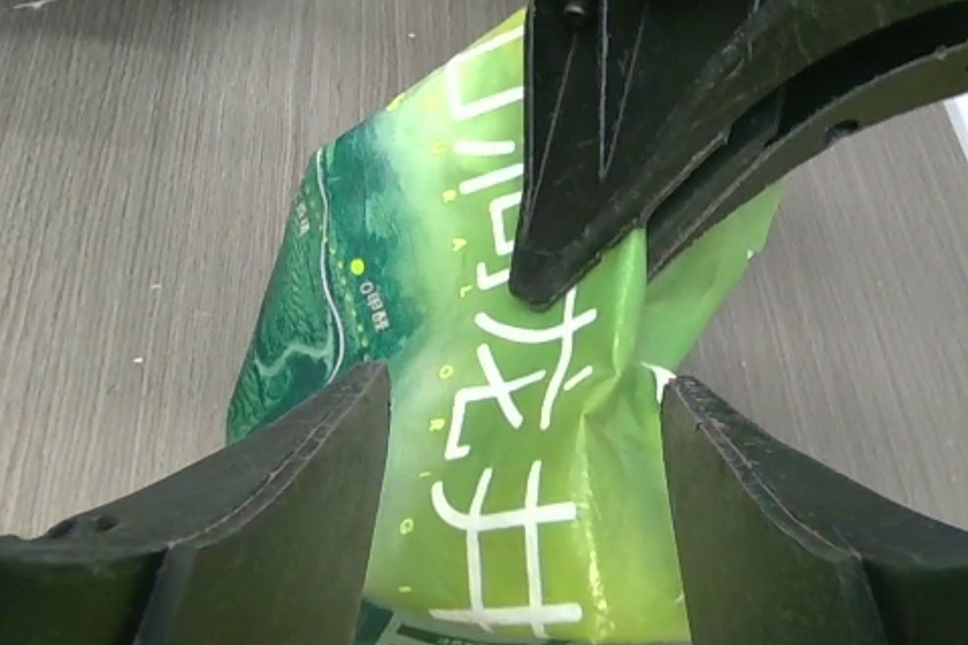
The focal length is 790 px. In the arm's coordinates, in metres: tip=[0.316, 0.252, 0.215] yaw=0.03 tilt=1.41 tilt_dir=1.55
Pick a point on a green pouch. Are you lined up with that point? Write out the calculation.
Green pouch: pixel (522, 540)
Going straight down, the gripper lands at: (459, 456)
Gap right in the image ≈ 0.013 m
Gap up in the image ≈ -0.020 m
Image right, in the arm's axes = (cos(yaw), sin(yaw)) = (cos(0.03), sin(0.03)) = (1.000, 0.030)
Image up, in the arm's axes = (-sin(yaw), cos(yaw)) = (-0.030, 1.000)
Move = gap right × image right + gap up × image up = 0.013 × (1.000, 0.030) + (-0.020) × (-0.030, 1.000) = (0.014, -0.020) m
New position = tip + move = (0.316, 0.252) + (0.014, -0.020) = (0.330, 0.232) m
Length of the move = √(0.014² + (-0.020)²) = 0.024 m
Lined up (within 0.02 m)? 0.024 ≥ 0.02, so no
